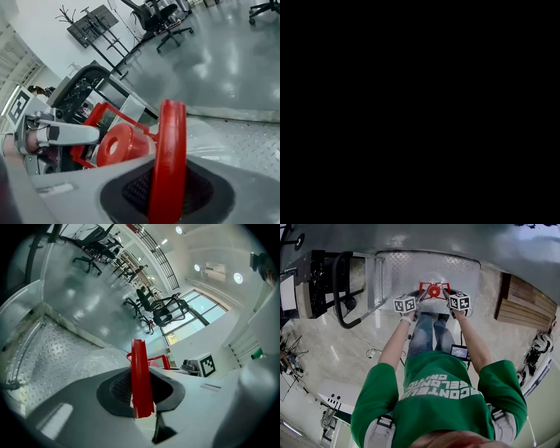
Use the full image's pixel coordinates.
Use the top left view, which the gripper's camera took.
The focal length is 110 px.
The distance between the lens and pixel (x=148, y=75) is fifty-two inches.
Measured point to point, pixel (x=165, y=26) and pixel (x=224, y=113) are sixty-one inches apart.
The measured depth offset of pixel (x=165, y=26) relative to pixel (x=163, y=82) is thirteen inches.
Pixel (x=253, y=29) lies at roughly eighteen inches from the camera.
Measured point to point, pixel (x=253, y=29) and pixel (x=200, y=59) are twenty-five inches apart.
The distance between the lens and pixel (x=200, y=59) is thirty-one inches.
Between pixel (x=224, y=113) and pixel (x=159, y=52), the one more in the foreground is pixel (x=224, y=113).
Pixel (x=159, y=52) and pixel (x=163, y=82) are thirty-four inches apart.
